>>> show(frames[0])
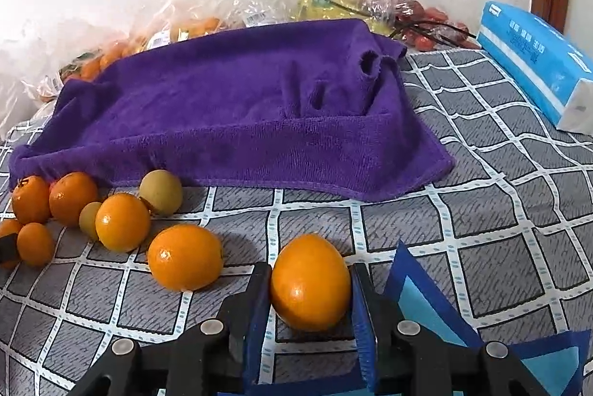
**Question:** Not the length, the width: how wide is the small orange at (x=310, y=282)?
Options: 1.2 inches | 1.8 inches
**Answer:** 1.2 inches

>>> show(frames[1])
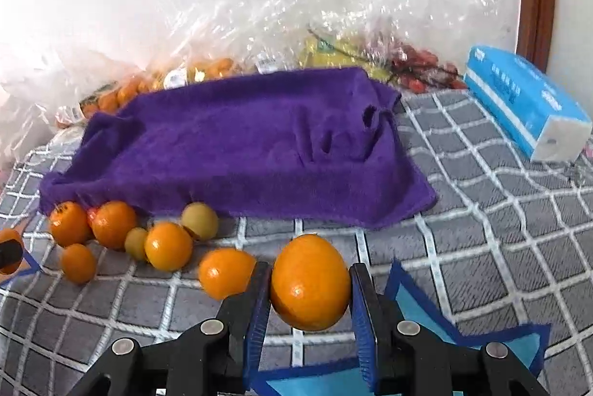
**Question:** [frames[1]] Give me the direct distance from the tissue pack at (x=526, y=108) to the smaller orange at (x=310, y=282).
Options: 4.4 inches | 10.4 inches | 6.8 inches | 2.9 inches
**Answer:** 10.4 inches

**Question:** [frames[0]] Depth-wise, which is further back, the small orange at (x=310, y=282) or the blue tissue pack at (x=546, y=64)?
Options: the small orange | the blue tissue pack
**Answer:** the blue tissue pack

